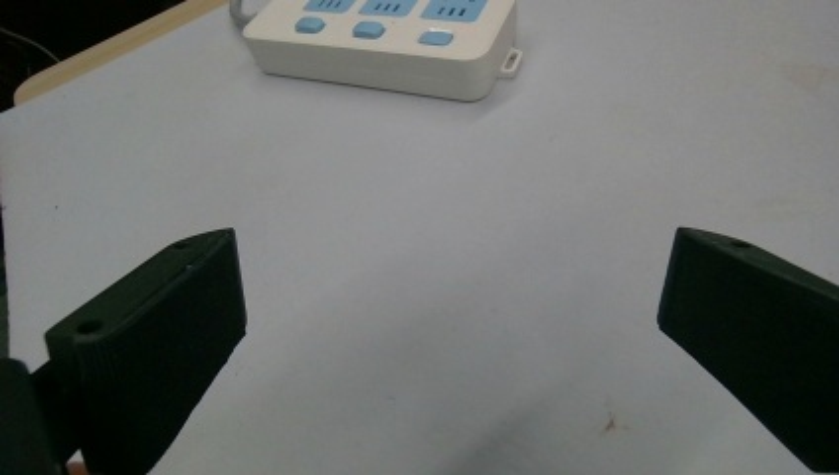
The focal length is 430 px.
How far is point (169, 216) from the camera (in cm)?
23.6
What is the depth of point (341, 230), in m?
0.210
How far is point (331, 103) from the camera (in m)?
0.264
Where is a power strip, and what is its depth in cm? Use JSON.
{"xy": [380, 44], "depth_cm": 23.9}
